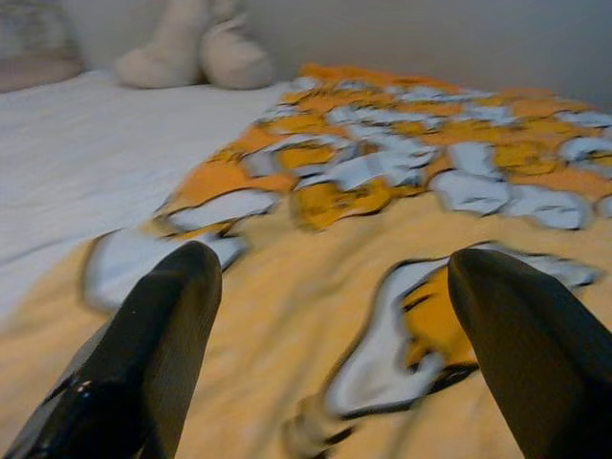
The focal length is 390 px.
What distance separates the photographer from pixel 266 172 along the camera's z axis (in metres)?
0.540

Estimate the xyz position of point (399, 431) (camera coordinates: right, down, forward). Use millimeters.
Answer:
(52, 113, 211)

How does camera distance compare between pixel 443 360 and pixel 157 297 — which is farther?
pixel 443 360

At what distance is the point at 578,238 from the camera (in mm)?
386

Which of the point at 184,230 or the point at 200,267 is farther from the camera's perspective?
the point at 184,230

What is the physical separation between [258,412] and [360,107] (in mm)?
805

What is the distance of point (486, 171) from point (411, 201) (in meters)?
0.165

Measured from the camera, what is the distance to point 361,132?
2.396ft

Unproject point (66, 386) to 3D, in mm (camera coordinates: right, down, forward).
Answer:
(-36, 24, 58)

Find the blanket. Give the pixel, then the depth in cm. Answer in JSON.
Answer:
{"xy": [316, 288], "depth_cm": 30.9}

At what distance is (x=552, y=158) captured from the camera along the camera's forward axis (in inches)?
23.92

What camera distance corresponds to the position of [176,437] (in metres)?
0.072

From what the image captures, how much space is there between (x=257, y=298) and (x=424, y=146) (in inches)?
18.16

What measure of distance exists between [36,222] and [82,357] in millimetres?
479

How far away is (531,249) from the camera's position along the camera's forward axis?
36.6cm

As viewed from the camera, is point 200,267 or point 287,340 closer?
point 200,267

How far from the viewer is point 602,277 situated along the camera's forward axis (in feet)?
1.072

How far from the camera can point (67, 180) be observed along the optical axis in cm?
55.4
